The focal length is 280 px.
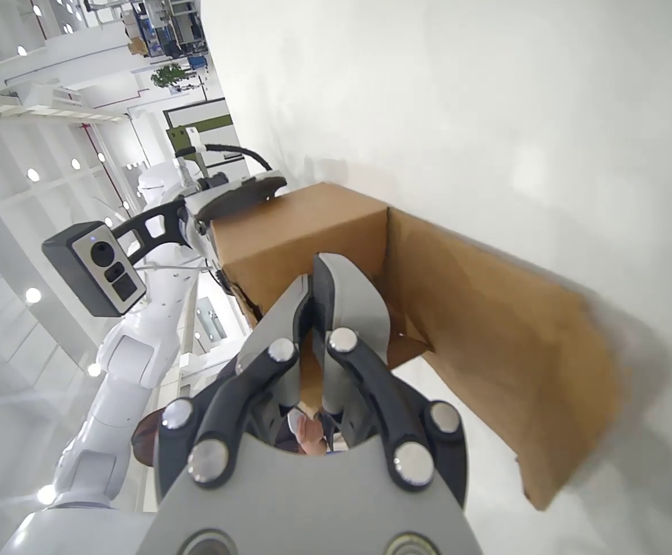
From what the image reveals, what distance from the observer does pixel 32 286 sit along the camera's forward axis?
11.584ft

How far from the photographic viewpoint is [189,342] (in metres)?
5.54

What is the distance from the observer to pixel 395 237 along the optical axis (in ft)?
0.43

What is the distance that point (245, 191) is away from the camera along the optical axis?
0.15 m

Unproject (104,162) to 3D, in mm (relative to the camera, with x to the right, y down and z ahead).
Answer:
(-5145, -2560, 5390)

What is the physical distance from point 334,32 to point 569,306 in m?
0.14

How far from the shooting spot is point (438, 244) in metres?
0.10

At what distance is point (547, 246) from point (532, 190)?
0.01m

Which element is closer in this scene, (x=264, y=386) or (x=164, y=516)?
(x=164, y=516)

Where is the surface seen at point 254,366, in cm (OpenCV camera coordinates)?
(-2.3, 2.4, 7.5)

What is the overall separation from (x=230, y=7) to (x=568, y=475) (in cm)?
40.5

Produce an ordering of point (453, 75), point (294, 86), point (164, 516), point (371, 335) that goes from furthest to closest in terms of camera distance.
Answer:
1. point (294, 86)
2. point (371, 335)
3. point (453, 75)
4. point (164, 516)

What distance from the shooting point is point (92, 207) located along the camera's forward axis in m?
4.98

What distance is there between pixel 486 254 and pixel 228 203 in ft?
0.44

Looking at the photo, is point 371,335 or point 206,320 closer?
point 371,335

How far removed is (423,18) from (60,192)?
6.69 m

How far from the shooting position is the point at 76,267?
16.6 centimetres

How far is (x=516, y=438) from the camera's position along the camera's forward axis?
0.334 ft

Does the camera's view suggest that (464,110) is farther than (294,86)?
No

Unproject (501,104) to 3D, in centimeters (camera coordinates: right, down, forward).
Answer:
(3.9, -4.1, 6.1)

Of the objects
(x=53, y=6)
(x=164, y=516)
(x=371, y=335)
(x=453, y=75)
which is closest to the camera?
(x=164, y=516)

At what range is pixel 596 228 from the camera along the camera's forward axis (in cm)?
5.4
